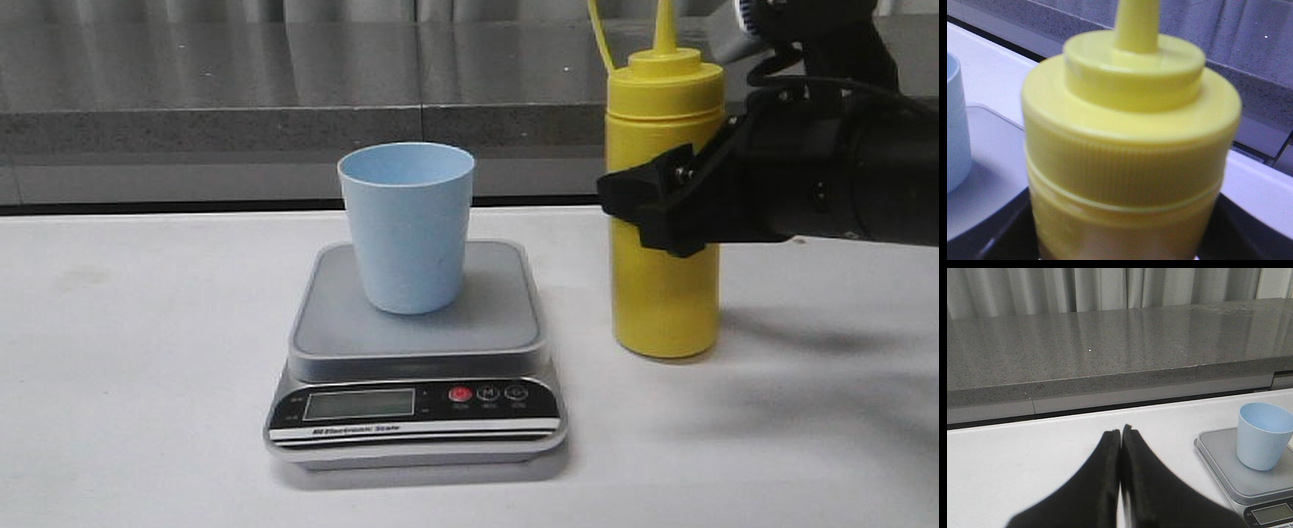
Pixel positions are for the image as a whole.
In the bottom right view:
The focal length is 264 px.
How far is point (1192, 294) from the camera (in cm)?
120.2
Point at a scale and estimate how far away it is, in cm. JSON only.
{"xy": [1222, 469], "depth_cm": 41.2}
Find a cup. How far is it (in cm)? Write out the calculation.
Pixel: (1263, 441)
Edge pixels: (1263, 471), (1266, 403)
Apparent size = sqrt((1266 - 1263)**2 + (471 - 403)**2) = 68 px
Real size ~ 10.2 cm
Depth = focal length * real size / apparent size = 264 * 10.2 / 68 = 39.6 cm
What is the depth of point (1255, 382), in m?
0.675
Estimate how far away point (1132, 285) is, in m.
1.111
